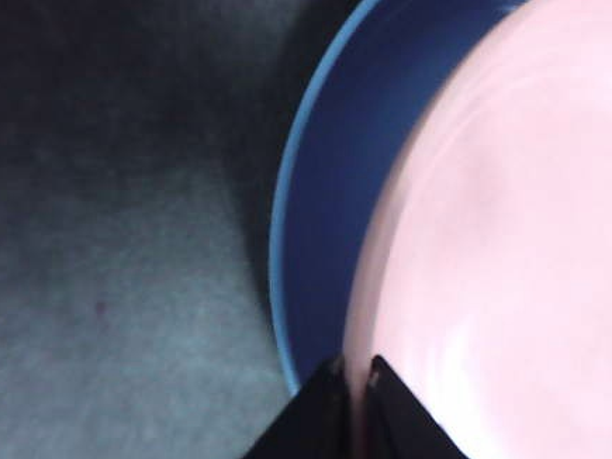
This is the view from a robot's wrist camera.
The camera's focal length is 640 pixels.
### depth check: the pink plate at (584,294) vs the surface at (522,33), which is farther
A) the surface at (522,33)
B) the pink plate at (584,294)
B)

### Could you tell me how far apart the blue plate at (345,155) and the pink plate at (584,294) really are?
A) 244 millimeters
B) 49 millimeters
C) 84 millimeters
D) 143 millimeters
C)

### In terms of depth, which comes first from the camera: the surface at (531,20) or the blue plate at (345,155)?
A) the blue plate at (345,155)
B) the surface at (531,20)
B)

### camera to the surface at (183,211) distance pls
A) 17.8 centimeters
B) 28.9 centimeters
A)

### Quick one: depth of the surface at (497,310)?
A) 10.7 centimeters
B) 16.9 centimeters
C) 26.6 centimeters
B)

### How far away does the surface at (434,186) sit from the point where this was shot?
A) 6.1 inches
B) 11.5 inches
A)

